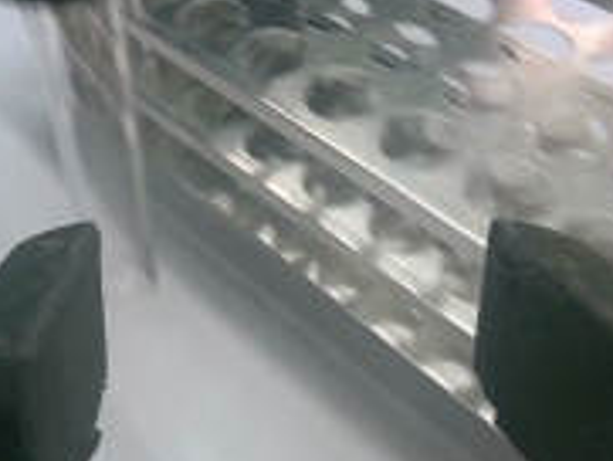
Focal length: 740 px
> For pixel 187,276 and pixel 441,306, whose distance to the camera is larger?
Pixel 187,276, it's more distant.
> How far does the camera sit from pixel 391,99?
About 18.2cm from the camera.
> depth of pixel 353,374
Around 21.6cm.
